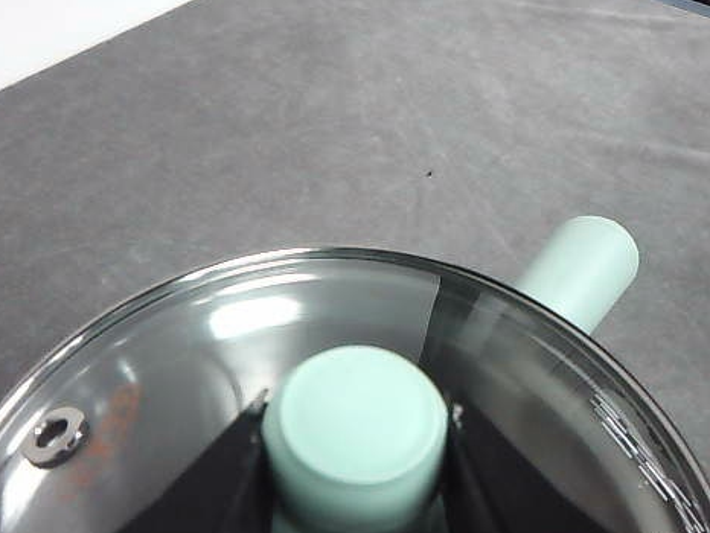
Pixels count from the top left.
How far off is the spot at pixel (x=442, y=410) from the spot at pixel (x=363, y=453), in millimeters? around 14 mm
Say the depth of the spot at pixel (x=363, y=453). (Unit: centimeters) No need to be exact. around 10 cm
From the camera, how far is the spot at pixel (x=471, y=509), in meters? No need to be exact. around 0.09 m
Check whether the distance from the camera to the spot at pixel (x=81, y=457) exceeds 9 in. no
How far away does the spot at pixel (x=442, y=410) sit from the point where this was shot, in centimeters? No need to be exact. around 11 cm
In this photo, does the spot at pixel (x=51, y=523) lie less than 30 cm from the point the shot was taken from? yes
